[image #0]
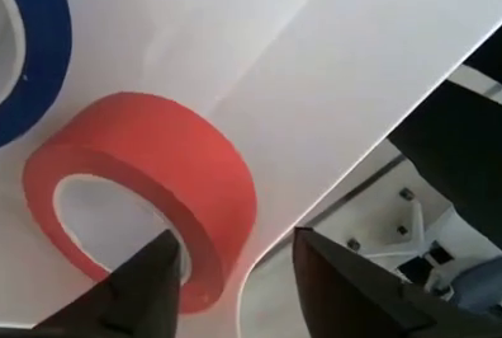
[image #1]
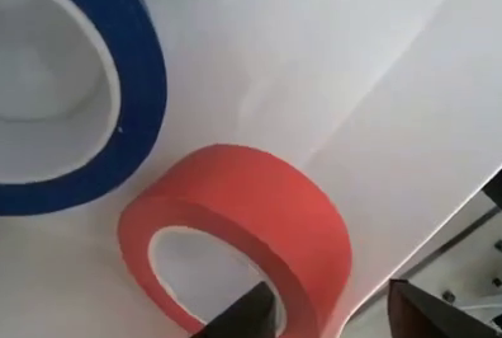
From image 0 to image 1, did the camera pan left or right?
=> left
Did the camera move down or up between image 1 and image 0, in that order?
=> down
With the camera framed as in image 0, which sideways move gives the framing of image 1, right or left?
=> left
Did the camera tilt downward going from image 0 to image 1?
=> no
